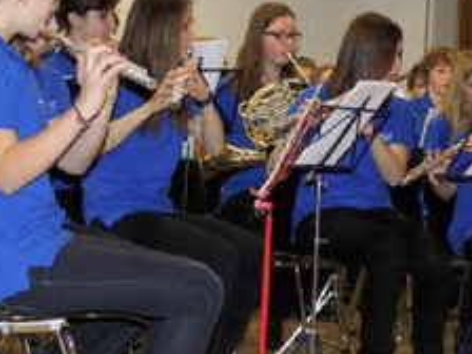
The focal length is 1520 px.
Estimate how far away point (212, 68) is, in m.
5.227
